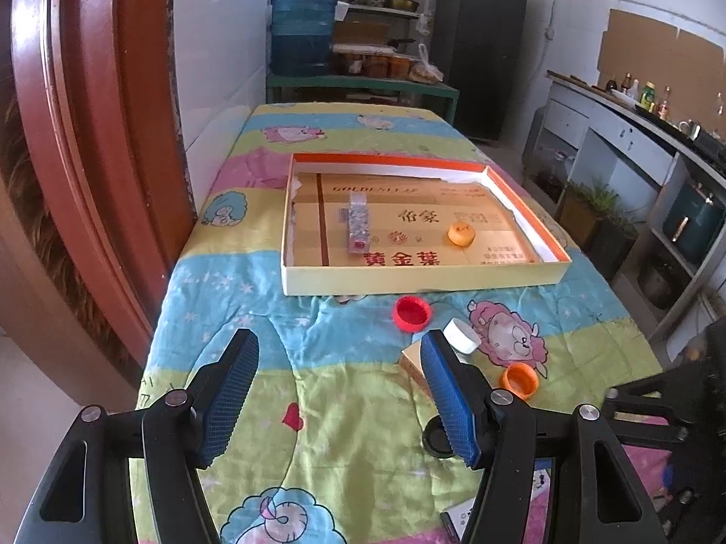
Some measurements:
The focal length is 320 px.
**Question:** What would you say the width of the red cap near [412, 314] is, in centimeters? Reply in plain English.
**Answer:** A grasp on the red cap near [412, 314] requires a jaw opening of about 3.3 centimeters.

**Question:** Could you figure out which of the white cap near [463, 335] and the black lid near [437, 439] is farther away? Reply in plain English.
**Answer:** From the camera's viewpoint, the farther of the white cap near [463, 335] and the black lid near [437, 439] is the white cap.

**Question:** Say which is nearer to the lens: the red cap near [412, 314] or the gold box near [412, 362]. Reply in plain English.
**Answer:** Comparing the red cap near [412, 314] and the gold box near [412, 362], the smaller distance from the camera belongs to the gold box.

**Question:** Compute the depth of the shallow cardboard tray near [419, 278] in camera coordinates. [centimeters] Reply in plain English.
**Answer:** Along the camera's viewing axis, the shallow cardboard tray near [419, 278] is 26.0 centimeters out.

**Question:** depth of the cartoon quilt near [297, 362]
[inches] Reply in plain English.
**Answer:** The cartoon quilt near [297, 362] is at a depth of 8.4 inches.

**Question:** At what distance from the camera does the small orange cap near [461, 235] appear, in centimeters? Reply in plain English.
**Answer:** Along the camera's viewing axis, the small orange cap near [461, 235] is 32.5 centimeters out.

